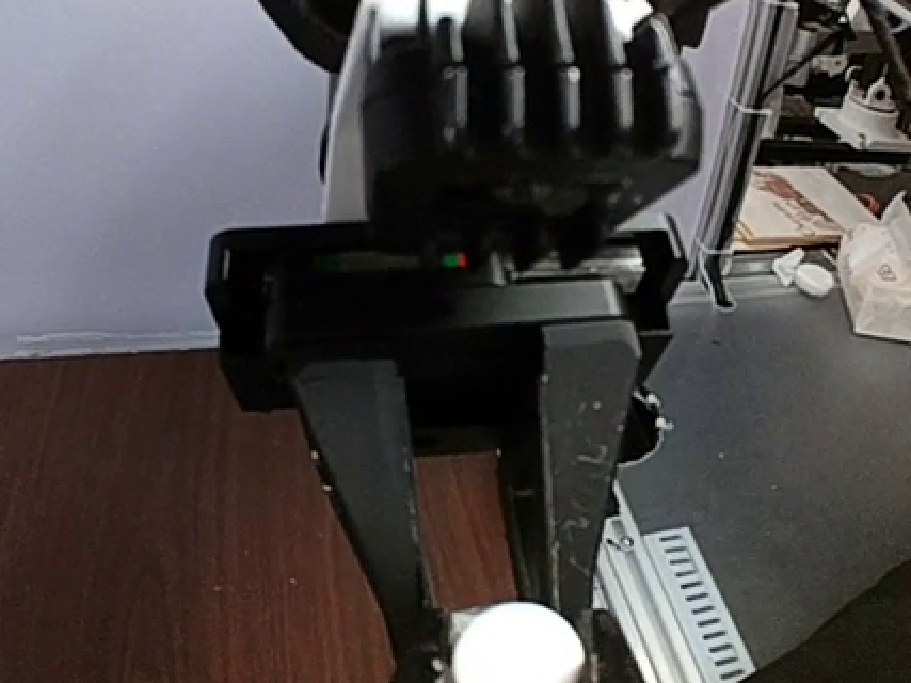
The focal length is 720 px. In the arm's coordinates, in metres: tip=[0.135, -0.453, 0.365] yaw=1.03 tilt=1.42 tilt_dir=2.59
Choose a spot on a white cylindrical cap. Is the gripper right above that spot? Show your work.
White cylindrical cap: at (517, 656)
Spot straight below the gripper: (517, 644)
Offset right in the image ≈ -0.002 m
Offset up in the image ≈ -0.009 m
Image right, in the arm's axes = (cos(yaw), sin(yaw)) = (cos(1.03), sin(1.03)) = (0.515, 0.857)
Image up, in the arm's axes = (-sin(yaw), cos(yaw)) = (-0.857, 0.515)
Move = offset right × image right + offset up × image up = -0.002 × (0.515, 0.857) + (-0.009) × (-0.857, 0.515) = (0.007, -0.006) m
Goal = tip + move = (0.135, -0.453) + (0.007, -0.006) = (0.142, -0.459) m
Distance to move = √(0.007² + (-0.006)²) = 0.009 m
Lined up (within 0.02 m)? 0.009 < 0.02, so yes
